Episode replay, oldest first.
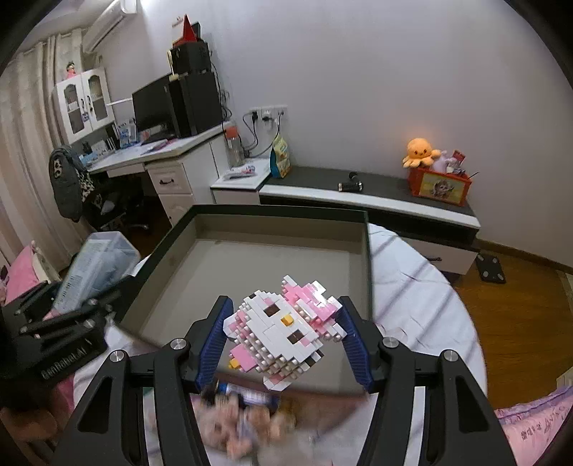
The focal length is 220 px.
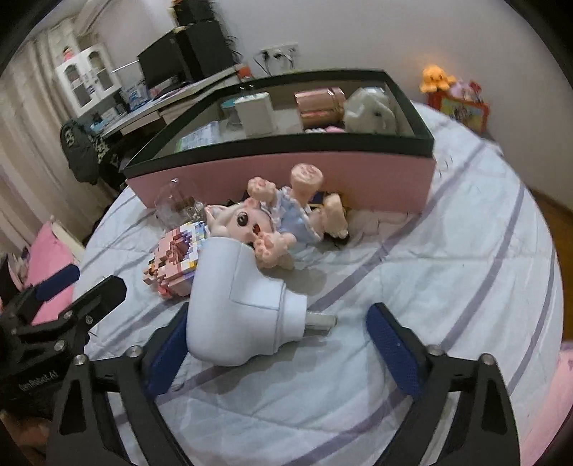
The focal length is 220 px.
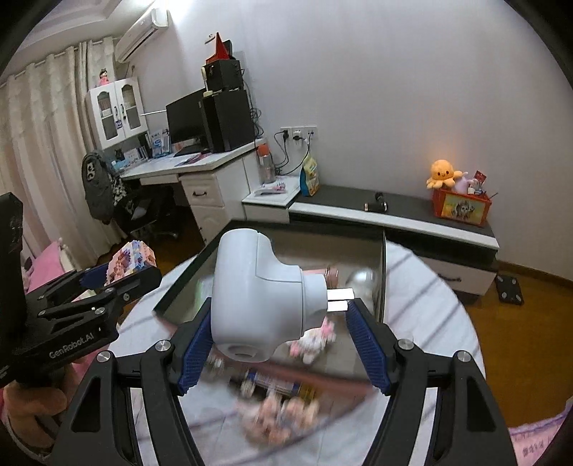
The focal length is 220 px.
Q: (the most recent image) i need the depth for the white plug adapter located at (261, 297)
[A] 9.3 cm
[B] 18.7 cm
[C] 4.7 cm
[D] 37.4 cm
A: A
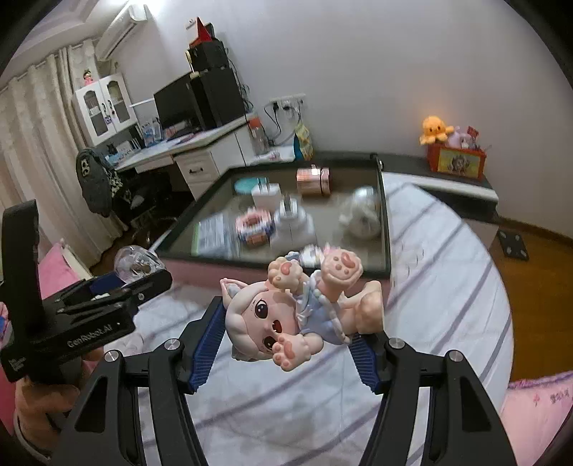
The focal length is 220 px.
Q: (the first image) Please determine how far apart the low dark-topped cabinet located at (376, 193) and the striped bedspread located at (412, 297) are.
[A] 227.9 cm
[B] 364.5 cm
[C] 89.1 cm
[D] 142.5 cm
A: C
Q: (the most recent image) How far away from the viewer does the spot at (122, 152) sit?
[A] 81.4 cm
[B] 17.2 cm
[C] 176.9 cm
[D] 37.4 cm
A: C
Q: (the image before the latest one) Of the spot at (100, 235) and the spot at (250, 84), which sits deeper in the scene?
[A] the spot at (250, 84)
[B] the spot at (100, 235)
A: B
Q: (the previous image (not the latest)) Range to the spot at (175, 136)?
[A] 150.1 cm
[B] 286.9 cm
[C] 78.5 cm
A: A
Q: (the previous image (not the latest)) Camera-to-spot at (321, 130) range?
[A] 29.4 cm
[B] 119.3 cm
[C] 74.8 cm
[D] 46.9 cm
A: B
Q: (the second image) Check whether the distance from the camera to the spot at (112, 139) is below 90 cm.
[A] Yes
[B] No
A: B
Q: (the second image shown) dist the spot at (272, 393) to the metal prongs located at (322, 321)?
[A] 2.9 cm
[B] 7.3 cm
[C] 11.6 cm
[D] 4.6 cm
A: D
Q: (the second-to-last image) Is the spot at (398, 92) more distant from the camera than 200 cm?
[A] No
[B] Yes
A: A
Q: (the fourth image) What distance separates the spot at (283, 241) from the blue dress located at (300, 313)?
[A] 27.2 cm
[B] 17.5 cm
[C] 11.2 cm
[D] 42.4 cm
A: B
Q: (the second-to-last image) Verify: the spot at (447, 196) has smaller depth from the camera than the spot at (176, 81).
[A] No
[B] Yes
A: B
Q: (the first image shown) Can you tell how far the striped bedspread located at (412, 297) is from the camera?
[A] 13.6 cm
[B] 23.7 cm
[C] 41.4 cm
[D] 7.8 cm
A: B
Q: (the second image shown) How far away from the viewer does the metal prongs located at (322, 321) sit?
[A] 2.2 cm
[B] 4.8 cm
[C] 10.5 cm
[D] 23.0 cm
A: C
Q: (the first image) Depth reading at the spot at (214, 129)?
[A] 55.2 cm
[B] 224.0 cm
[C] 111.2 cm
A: C
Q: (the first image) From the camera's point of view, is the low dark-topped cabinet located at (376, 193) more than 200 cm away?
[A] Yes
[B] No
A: B
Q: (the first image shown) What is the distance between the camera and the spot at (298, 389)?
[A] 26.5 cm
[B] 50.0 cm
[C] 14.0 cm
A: C
